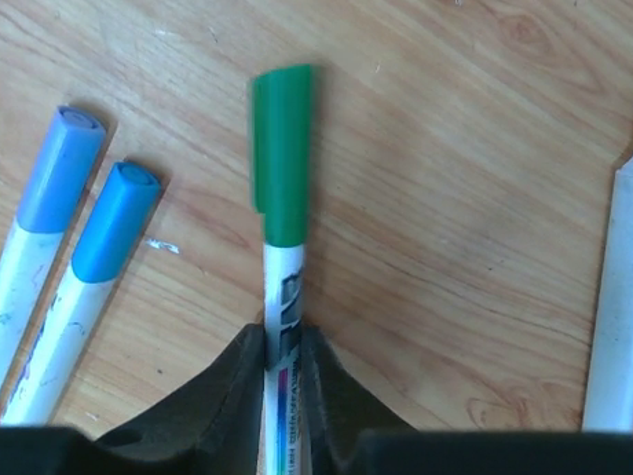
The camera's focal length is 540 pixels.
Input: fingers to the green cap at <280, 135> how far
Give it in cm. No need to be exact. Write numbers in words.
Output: six centimetres
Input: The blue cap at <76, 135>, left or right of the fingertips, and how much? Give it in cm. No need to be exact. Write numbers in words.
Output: five centimetres to the left
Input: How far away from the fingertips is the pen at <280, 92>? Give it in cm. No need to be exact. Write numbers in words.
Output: seven centimetres
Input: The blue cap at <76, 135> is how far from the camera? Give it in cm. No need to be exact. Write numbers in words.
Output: twelve centimetres
